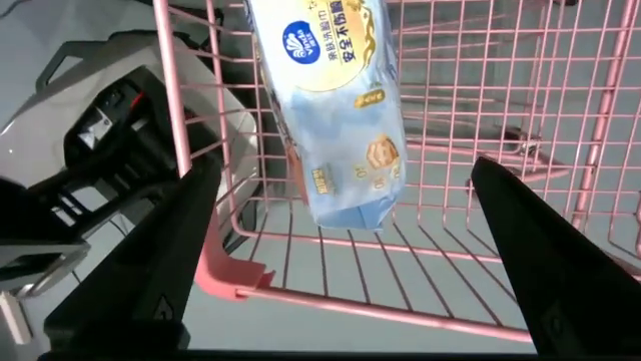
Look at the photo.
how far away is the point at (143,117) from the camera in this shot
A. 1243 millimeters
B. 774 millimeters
B
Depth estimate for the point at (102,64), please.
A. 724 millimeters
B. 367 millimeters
A
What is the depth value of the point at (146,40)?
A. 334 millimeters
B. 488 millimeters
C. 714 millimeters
C
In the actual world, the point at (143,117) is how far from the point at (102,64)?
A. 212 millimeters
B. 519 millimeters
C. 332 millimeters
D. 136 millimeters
D
